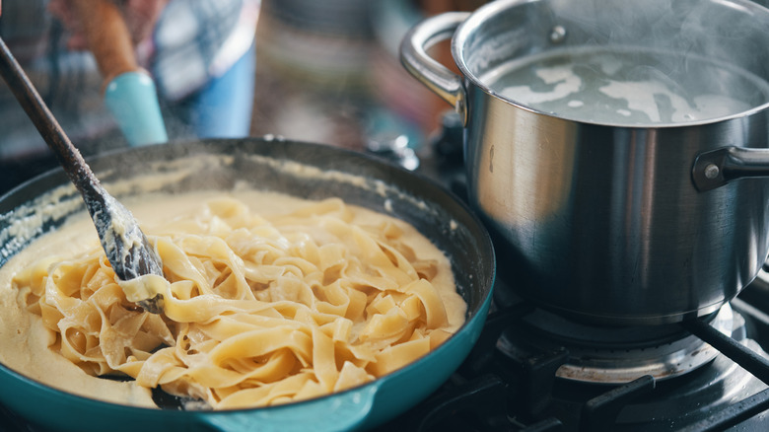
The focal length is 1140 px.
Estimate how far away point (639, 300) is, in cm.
59.2
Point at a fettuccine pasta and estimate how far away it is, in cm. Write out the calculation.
Location: (253, 304)
Opposite edges: (33, 312), (458, 296)
Size in the image = √((458 − 33)² + (312 − 296)²) = 425 px
Real size ≈ 23.5 cm
Depth = focal length × real size / size in the image = 1140 × 23.5 / 425 = 63.0 cm
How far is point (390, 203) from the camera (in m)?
0.74
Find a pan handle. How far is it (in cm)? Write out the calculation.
Location: (429, 64)
Opposite edges: (425, 20), (464, 123)
Size in the image = √((464 − 425)² + (123 − 20)²) = 110 px
Real size ≈ 6.4 cm
Depth = focal length × real size / size in the image = 1140 × 6.4 / 110 = 66.3 cm
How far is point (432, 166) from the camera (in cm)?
81.8
